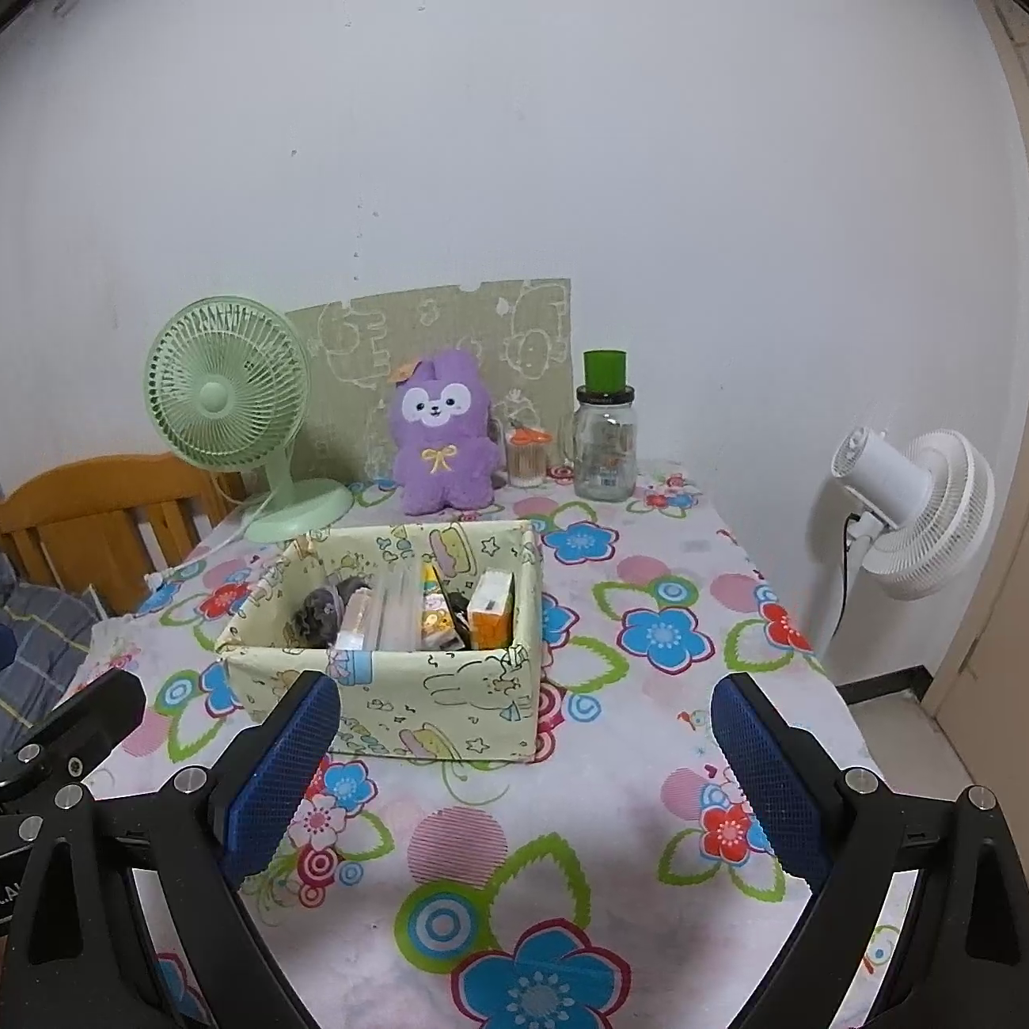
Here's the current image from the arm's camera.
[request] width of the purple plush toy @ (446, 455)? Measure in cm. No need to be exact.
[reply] The purple plush toy @ (446, 455): about 12 cm.
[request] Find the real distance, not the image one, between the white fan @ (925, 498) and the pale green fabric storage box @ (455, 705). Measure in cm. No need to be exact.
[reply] roughly 71 cm
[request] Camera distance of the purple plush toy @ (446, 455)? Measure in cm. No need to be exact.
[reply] Roughly 59 cm from the viewpoint.
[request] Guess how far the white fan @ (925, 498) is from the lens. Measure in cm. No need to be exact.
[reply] I'd estimate 54 cm.
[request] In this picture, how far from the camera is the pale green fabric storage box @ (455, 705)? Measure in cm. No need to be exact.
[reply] 26 cm from the camera.
